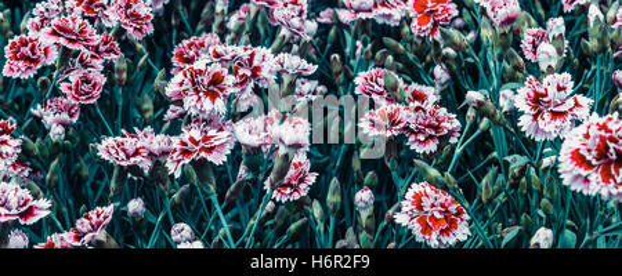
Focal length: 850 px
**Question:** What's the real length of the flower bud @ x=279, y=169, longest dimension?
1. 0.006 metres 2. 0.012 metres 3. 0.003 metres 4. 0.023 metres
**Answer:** 4.

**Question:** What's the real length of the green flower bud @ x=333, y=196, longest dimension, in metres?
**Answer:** 0.022 metres.

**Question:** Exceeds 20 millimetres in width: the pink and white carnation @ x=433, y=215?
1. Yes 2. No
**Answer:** 1.

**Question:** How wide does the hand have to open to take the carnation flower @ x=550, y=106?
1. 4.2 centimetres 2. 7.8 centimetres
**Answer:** 1.

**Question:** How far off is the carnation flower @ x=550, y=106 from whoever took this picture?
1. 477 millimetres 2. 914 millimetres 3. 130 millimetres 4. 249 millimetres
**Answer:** 1.

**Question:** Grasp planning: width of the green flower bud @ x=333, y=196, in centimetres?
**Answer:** 0.9 centimetres.

